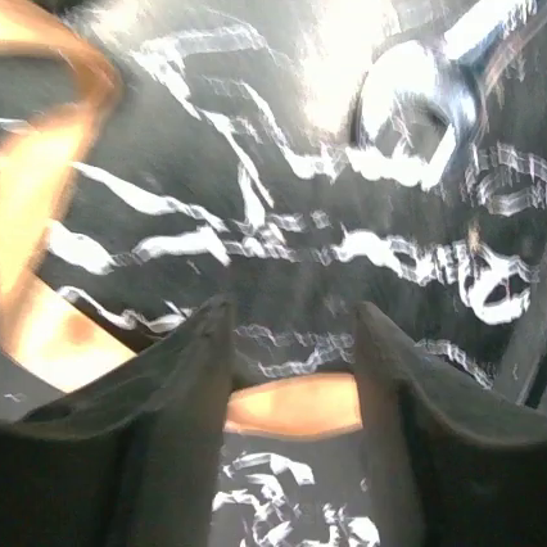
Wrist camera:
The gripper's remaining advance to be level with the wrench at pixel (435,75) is 96mm.
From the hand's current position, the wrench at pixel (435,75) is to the right.
